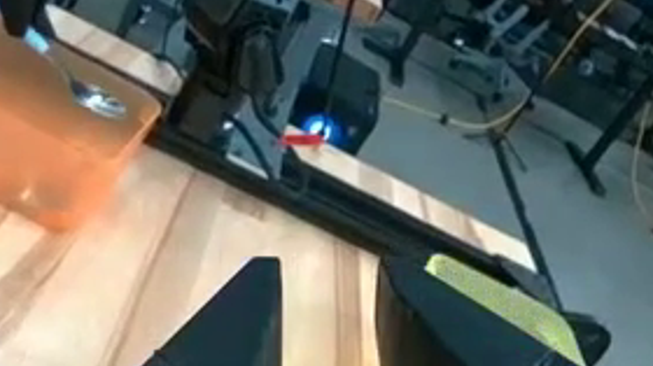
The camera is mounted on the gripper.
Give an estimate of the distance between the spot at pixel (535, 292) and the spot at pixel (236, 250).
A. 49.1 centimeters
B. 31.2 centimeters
B.

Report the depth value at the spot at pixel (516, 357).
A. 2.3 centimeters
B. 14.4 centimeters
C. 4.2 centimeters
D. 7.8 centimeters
D.

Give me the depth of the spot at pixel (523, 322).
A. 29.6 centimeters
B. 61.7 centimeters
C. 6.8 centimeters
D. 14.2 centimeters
B.

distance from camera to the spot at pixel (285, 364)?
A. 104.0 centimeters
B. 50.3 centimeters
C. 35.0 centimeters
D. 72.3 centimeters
B.

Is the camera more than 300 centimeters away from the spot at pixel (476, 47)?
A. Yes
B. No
A.

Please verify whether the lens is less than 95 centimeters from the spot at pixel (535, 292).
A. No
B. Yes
B.

